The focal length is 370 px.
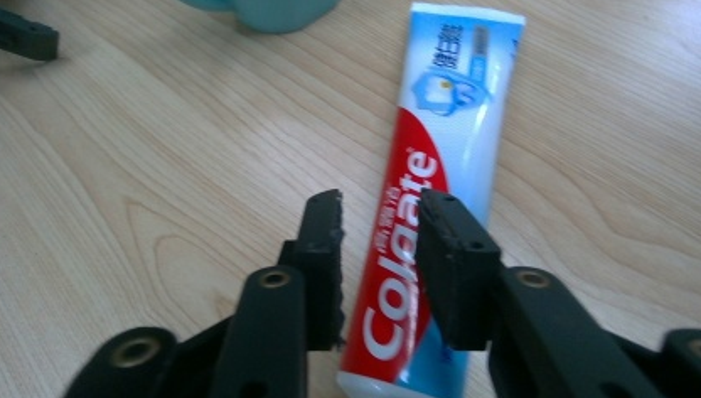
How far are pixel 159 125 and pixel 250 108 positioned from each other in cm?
5.0

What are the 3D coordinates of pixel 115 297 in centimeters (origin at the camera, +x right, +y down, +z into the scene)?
(-10.0, 4.2, 15.5)

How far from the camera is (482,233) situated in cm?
7.8

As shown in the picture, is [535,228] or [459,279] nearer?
[459,279]

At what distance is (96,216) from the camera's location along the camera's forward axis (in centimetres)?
17.4

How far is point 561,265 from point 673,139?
7.9 centimetres

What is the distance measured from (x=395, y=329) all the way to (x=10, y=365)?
0.162m

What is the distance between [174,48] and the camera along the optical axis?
0.723 feet

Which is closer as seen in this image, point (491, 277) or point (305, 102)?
point (491, 277)

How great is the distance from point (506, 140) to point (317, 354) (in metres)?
0.122

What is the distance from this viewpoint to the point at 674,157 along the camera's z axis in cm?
15.4

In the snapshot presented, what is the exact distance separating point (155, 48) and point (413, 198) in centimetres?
19.5

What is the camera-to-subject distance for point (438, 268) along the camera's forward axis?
0.268ft

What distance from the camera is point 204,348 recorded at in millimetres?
62

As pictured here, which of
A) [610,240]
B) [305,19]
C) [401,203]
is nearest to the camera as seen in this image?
[401,203]

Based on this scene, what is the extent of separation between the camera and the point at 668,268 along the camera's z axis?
13.6 centimetres

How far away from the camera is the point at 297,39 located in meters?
0.211

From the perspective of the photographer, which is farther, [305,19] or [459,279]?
[305,19]

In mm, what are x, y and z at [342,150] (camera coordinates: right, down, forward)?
(-4, -23, 174)

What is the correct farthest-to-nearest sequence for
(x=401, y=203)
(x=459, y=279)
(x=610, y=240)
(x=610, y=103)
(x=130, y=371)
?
(x=610, y=103)
(x=610, y=240)
(x=401, y=203)
(x=459, y=279)
(x=130, y=371)

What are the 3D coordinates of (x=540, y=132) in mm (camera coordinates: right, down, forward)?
(86, -30, 166)

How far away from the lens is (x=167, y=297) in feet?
0.498

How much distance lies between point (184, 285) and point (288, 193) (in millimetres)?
59
